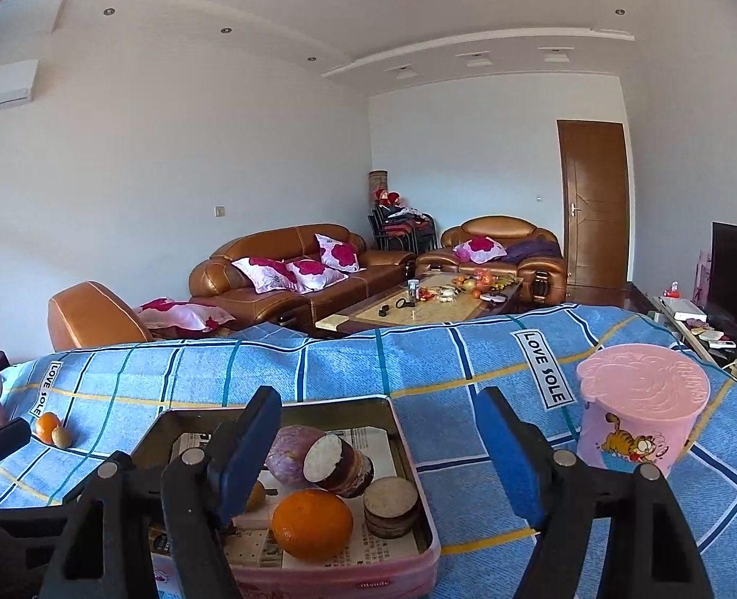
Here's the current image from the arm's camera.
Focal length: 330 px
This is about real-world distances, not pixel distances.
Q: What is the distance between pixel (x=548, y=207) and pixel (x=433, y=389), measured point to point?
A: about 4.11 metres
Q: Pixel (x=603, y=536) to pixel (x=287, y=422), how far?
A: about 0.26 metres
Q: Quick check: how far is pixel (x=197, y=140) from pixel (x=160, y=94)?
A: about 0.58 metres
Q: between pixel (x=433, y=389) and pixel (x=401, y=186) which is further from camera
A: pixel (x=401, y=186)
Q: From where this photo was taken, how far away is pixel (x=160, y=94)?
A: about 1.85 metres
Q: Checking: how far is pixel (x=287, y=422) from my camera right now?
A: about 0.25 metres
